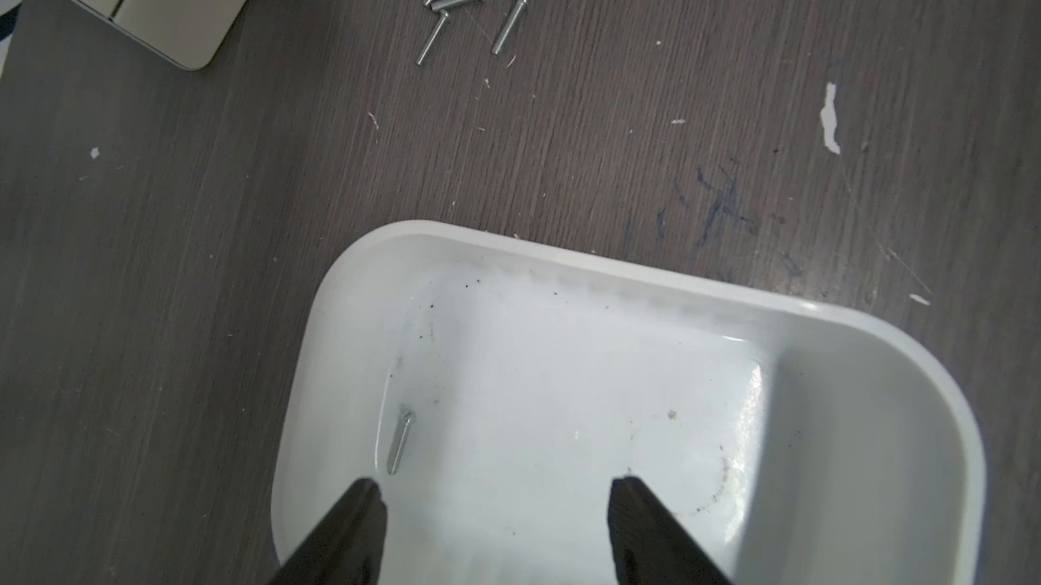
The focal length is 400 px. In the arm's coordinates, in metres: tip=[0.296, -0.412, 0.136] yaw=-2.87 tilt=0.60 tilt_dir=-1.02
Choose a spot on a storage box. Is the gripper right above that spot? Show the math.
Storage box: pixel (863, 416)
Spot straight below the gripper: (528, 406)
Offset right in the picture ≈ 0.137 m
Offset up in the picture ≈ 0.004 m
Picture right, in the arm's axes = (cos(yaw), sin(yaw)) = (cos(-2.87), sin(-2.87)) = (-0.963, -0.268)
Picture up, in the arm's axes = (-sin(yaw), cos(yaw)) = (0.268, -0.963)
Move = offset right · picture right + offset up · picture up = 0.137 · (-0.963, -0.268) + 0.004 · (0.268, -0.963) = (-0.131, -0.041) m
New position = tip + move = (0.296, -0.412) + (-0.131, -0.041) = (0.165, -0.453) m
Length of the move = √((-0.131)² + (-0.041)²) = 0.137 m
Lined up (within 0.02 m)? 0.137 ≥ 0.02, so no
